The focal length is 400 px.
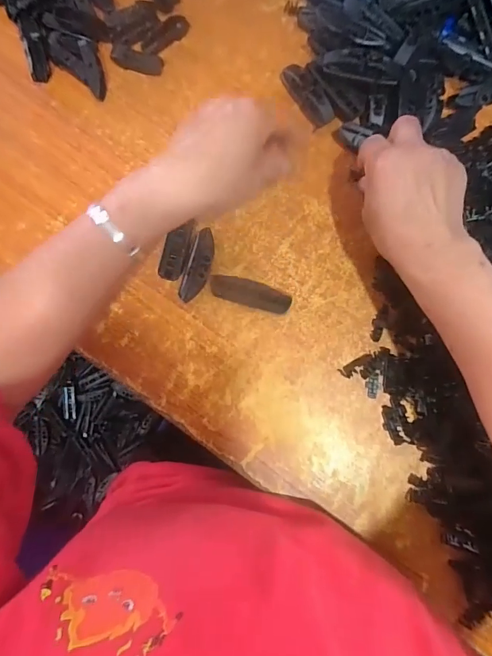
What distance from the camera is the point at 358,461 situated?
0.367 m

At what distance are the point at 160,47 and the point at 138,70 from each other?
0.033m

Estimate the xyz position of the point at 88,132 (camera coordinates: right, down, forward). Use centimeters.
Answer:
(-16.1, -19.9, 40.4)

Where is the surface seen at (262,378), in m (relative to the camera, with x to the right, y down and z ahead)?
(0.015, 0.047, 0.376)

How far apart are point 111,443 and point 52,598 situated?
60.3 centimetres

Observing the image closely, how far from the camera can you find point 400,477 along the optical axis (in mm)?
366

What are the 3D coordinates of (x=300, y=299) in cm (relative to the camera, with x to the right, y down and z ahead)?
(5.2, -2.7, 38.4)

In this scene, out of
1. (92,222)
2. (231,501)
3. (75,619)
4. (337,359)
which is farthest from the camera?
(337,359)

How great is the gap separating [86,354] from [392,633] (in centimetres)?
30.8

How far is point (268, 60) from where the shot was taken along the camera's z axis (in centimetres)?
41.6

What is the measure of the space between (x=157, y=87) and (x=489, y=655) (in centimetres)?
60.8

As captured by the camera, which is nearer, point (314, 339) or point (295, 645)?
point (295, 645)

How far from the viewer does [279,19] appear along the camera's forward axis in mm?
418

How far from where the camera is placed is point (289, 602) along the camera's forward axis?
0.229 metres

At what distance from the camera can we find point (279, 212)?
39.4 cm

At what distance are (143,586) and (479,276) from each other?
0.287 metres

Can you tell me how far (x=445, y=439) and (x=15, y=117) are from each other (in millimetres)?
520

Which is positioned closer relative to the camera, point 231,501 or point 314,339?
point 231,501

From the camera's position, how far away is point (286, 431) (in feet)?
1.210

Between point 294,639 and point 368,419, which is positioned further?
point 368,419

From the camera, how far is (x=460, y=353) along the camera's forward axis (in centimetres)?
29.2

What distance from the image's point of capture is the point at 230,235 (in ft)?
1.279

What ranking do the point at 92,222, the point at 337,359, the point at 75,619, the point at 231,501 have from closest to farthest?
the point at 75,619 < the point at 92,222 < the point at 231,501 < the point at 337,359
